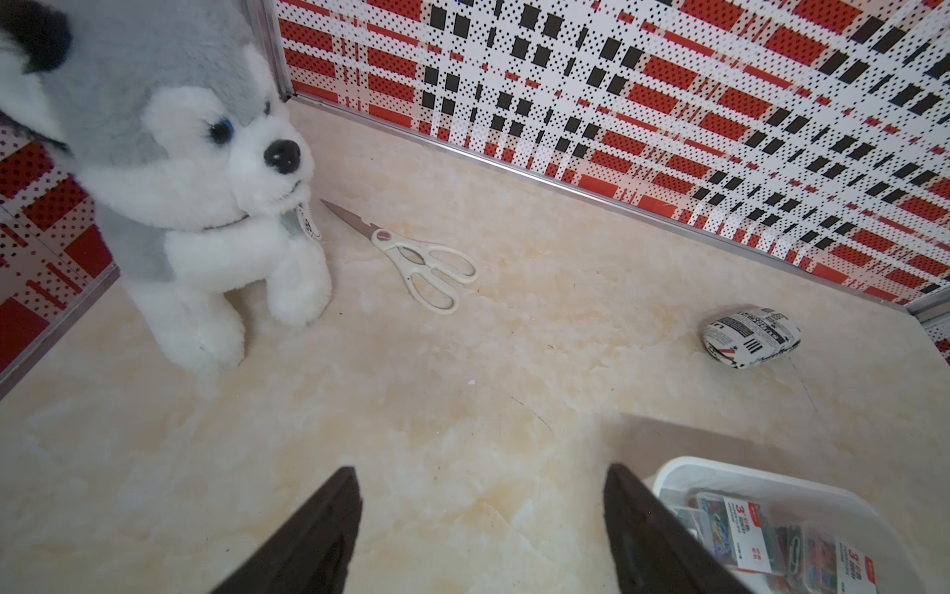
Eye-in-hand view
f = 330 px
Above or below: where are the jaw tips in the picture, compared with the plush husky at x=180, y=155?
below
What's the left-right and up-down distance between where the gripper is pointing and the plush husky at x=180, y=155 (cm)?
14.2 centimeters to the left and 7.1 centimeters up
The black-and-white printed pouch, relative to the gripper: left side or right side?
right
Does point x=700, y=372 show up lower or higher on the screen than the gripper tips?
higher
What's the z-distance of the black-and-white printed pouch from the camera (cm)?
40.3 centimeters
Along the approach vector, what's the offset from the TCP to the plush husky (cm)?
10.7 centimeters
